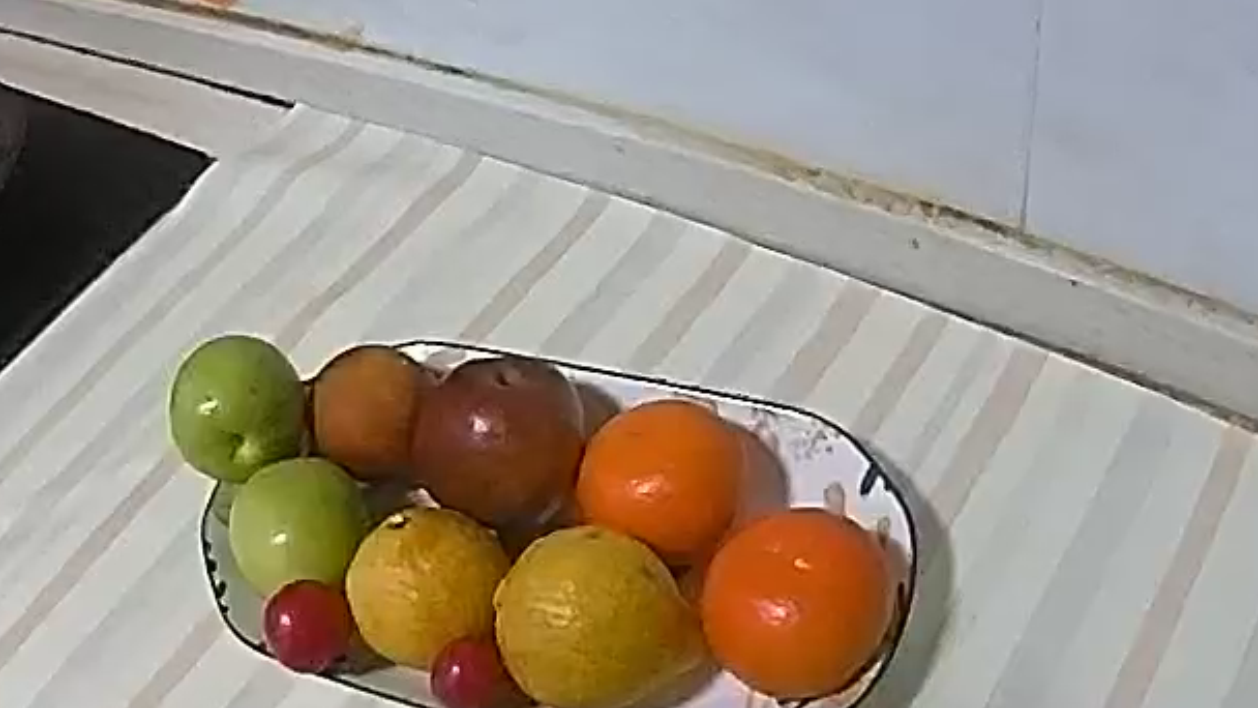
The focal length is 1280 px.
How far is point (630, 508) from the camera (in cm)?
42.6
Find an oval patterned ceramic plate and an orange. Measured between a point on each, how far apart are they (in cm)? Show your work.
Oval patterned ceramic plate: at (810, 460), depth ≈ 46.4 cm
Orange: at (799, 601), depth ≈ 38.6 cm
Gap across the image ≈ 4.4 cm
Depth gap = 46.4 − 38.6 = 7.8 cm
Total distance = √(gap across the image² + depth gap²) = √(4.4² + 7.8²) = 9.0 cm
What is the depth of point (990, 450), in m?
0.48
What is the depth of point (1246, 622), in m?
0.43
